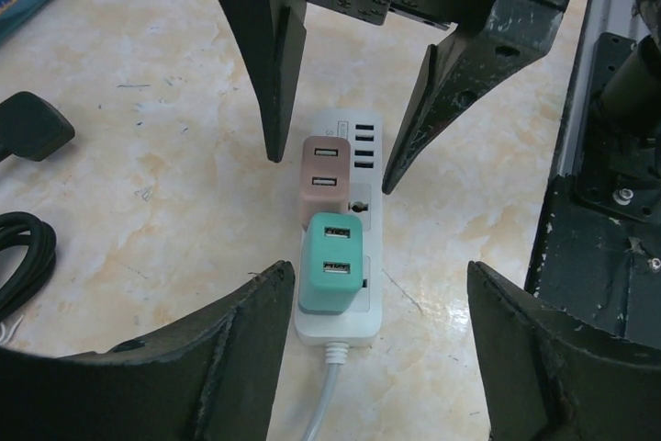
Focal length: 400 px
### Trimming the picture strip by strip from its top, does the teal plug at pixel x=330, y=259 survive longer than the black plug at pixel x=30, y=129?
Yes.

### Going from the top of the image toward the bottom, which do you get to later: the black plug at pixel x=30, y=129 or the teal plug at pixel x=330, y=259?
The teal plug.

